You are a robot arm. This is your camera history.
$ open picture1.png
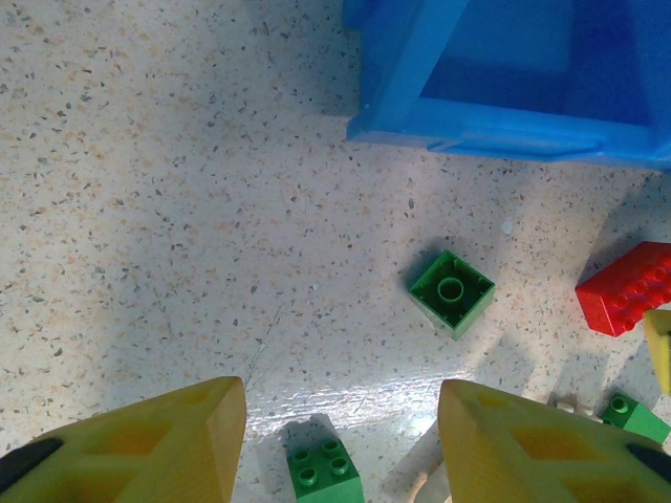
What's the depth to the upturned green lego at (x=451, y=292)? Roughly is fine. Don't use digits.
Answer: Twenty-one centimetres
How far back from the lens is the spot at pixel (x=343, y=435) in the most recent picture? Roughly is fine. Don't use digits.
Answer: Twenty-two centimetres
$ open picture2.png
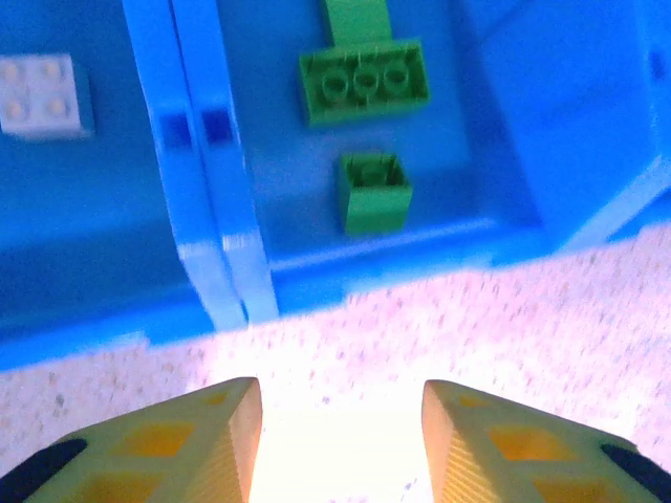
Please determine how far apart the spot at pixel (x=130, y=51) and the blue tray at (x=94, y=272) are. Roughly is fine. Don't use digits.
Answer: Eleven centimetres
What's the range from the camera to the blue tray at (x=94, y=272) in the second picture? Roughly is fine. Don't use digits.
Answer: Twenty centimetres
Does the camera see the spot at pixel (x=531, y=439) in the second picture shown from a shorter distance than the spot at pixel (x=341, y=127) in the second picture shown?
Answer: Yes
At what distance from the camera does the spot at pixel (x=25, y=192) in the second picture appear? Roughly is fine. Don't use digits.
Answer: Twenty centimetres
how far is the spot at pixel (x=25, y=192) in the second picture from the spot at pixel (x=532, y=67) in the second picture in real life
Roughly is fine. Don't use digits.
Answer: Twenty-five centimetres
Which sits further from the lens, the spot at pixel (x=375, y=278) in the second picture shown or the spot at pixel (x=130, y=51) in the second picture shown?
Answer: The spot at pixel (x=130, y=51) in the second picture shown
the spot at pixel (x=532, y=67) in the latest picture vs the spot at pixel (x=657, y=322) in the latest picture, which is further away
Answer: The spot at pixel (x=657, y=322) in the latest picture
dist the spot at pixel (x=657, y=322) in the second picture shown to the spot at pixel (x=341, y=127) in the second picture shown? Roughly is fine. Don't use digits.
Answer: Twenty-five centimetres
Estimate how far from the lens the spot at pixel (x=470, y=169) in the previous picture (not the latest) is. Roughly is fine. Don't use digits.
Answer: Twenty-three centimetres
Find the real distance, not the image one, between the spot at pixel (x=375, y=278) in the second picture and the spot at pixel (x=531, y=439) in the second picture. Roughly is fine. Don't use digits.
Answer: Eleven centimetres
